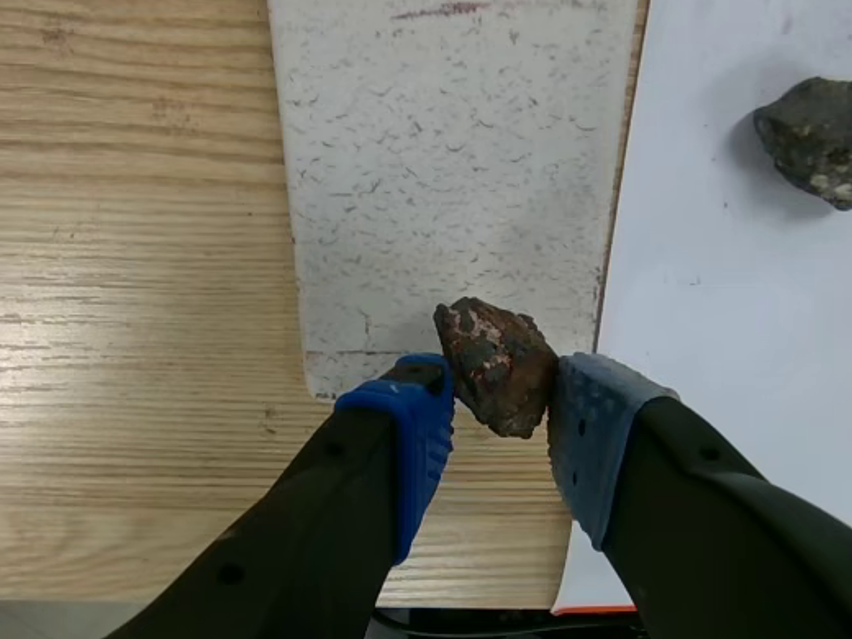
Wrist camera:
the reddish-brown mineral at <493, 364> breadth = 0.8 inches
lens-to-reddish-brown mineral at <493, 364> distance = 5.0 inches
depth to the white speckled streak plate at <441, 164> = 4.6 inches
straight-line distance the white speckled streak plate at <441, 164> to the reddish-brown mineral at <493, 364> = 1.5 inches
